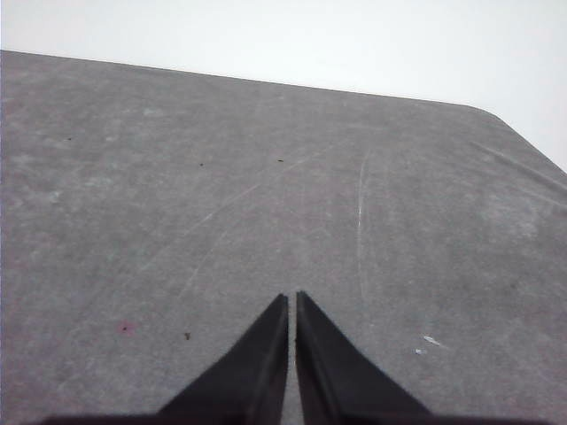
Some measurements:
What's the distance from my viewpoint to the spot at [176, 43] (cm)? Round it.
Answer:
About 65 cm.
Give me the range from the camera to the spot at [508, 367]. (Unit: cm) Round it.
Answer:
About 26 cm.
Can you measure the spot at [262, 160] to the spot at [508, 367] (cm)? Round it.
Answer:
About 30 cm.
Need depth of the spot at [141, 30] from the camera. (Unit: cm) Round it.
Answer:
About 64 cm.
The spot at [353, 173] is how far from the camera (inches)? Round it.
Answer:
About 18 in.
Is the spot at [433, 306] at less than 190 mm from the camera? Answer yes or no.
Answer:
No.
